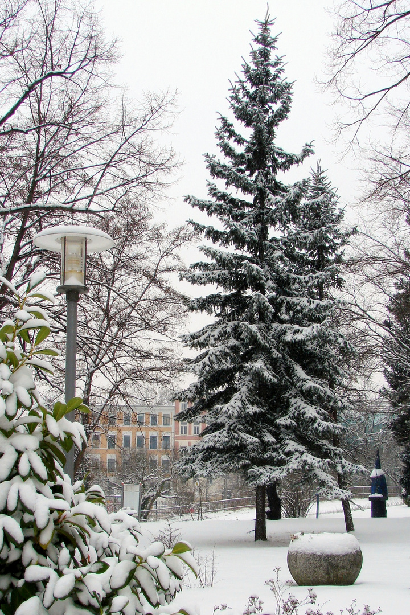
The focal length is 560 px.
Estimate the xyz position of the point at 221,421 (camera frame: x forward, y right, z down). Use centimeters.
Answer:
(1321, 40, 268)

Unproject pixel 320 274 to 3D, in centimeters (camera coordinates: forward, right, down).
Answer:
(1509, 312, -88)

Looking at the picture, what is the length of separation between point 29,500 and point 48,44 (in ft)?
33.8

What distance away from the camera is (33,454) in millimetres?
1586

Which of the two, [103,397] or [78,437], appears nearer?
[78,437]

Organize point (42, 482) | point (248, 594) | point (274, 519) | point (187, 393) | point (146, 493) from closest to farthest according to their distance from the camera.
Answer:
point (42, 482) → point (248, 594) → point (187, 393) → point (274, 519) → point (146, 493)

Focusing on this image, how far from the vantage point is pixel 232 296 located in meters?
14.9

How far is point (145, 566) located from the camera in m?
1.62

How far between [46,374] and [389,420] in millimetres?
16890

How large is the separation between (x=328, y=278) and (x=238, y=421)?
4.77 m

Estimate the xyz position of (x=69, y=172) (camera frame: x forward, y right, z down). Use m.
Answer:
(11.28, -2.72, -2.72)

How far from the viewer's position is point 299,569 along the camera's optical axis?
757 cm

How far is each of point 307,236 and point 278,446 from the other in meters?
5.71

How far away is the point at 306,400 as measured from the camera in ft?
45.3

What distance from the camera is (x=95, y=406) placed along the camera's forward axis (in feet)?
51.3

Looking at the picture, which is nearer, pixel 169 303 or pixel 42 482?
pixel 42 482

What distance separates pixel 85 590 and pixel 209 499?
35.4 meters

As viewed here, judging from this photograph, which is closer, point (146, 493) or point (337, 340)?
point (337, 340)

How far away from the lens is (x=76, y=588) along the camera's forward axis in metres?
1.48

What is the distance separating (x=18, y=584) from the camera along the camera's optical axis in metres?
1.47

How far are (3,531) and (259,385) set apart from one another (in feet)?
42.0

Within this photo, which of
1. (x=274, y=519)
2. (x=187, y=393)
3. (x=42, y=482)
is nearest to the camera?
(x=42, y=482)

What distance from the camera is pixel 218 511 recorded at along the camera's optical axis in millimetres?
25031
